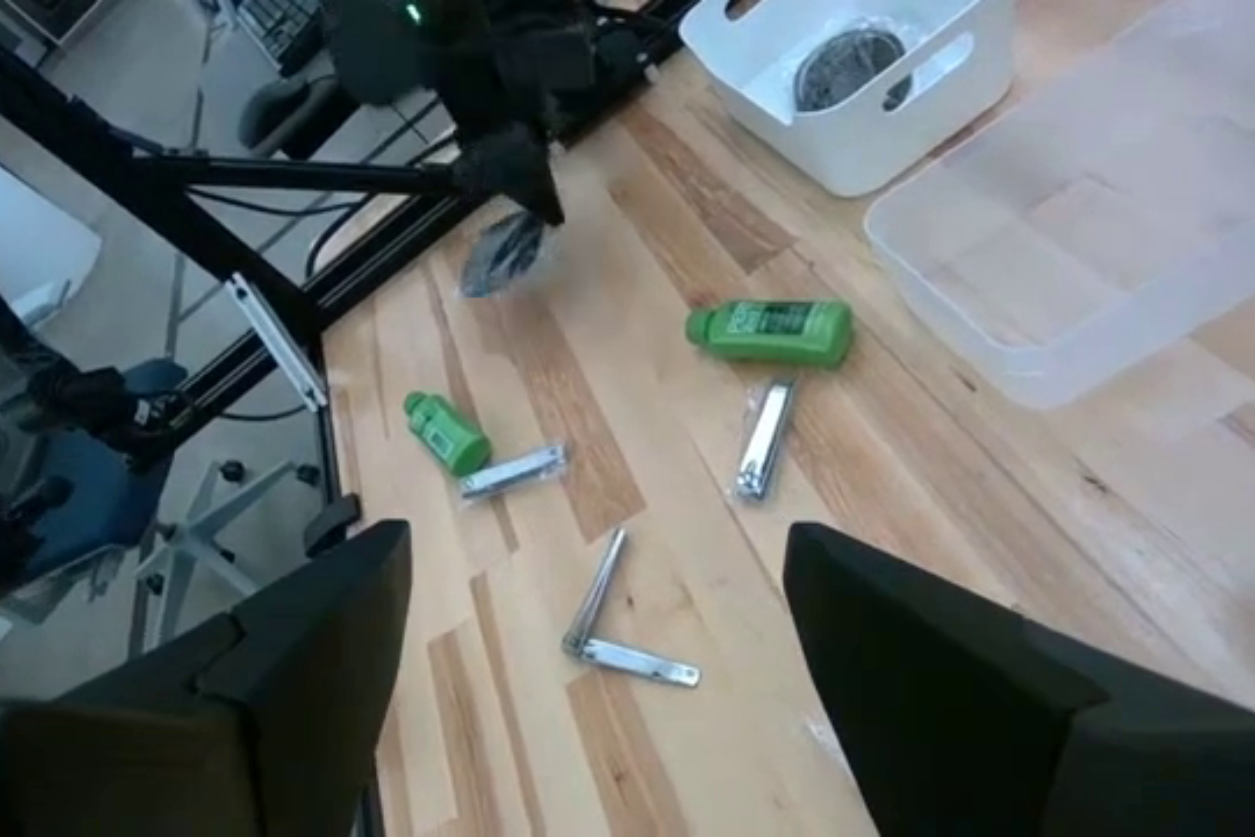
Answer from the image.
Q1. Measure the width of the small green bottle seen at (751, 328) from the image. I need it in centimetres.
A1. I'd estimate 3.7 centimetres.

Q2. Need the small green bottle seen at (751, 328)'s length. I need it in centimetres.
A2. It measures roughly 10.2 centimetres.

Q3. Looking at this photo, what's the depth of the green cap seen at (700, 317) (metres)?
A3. 0.485 metres.

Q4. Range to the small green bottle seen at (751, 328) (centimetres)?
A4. Depth: 45.2 centimetres.

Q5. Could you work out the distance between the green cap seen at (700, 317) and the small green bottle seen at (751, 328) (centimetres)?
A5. ~4.2 centimetres

